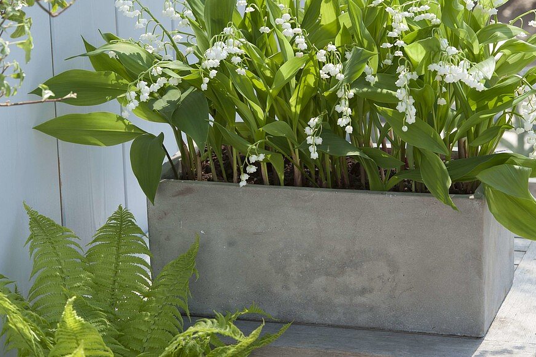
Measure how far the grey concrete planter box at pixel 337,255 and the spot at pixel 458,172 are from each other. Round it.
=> ~0.2 m.
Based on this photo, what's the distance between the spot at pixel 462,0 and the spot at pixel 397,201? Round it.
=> ~0.3 m.
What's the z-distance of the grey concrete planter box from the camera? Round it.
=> ~1.8 m.
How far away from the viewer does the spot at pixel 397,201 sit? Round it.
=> ~1.8 m.
